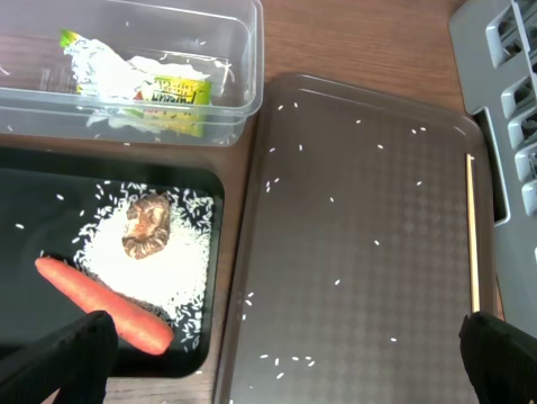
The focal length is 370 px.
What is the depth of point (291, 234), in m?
0.39
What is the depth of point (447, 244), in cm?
43.2
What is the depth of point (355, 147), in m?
0.44
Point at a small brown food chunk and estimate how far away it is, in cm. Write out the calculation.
Pixel: (145, 239)
Edge pixels: (146, 197), (146, 257)
Size in the image = 257 - 197 = 60 px
Actual size ≈ 5.7 cm
Distance = focal length * actual size / size in the image = 370 * 5.7 / 60 = 35.1 cm
